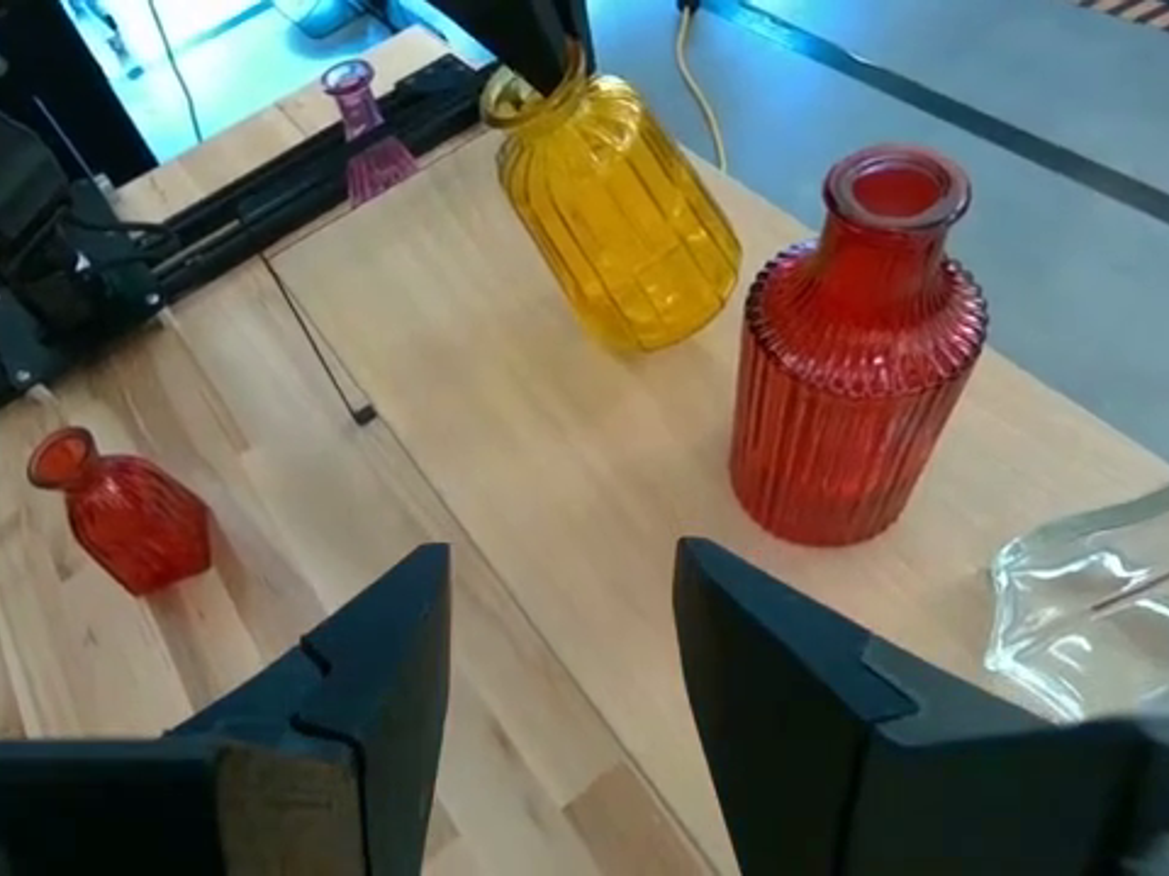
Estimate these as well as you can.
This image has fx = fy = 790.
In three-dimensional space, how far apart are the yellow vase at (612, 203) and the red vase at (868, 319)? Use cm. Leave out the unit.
10
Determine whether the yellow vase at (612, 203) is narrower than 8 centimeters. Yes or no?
yes
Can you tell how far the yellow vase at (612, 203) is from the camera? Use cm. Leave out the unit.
27
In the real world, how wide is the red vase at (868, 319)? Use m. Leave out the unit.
0.06
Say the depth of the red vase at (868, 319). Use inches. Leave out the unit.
8
